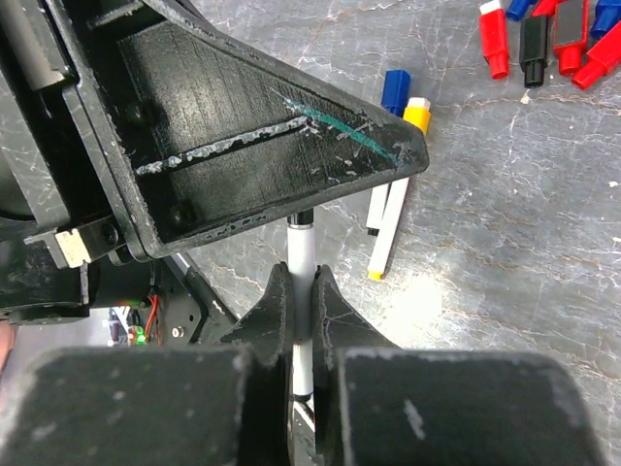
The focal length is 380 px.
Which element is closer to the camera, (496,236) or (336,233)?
(496,236)

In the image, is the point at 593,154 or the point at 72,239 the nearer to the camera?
the point at 72,239

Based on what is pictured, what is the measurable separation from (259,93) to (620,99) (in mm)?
177

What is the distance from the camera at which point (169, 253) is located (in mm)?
104

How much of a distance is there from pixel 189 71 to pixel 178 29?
1.1 centimetres

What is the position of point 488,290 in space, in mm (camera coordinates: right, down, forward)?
(96, 31, 204)

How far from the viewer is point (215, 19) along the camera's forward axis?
0.369 meters

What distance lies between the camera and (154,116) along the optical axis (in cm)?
10.6

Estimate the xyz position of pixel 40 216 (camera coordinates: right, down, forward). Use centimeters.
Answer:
(-6.9, -0.4, 9.6)

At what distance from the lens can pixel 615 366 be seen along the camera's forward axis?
170 millimetres

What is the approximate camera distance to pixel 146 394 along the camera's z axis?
0.032 metres

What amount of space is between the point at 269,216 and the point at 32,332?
2.141 feet

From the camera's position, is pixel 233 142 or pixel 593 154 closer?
pixel 233 142

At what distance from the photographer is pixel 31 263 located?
276 millimetres

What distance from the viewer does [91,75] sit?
92 millimetres

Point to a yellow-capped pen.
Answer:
(400, 185)

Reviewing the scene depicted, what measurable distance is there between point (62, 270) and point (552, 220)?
12.99 inches

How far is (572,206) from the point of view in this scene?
7.24 inches
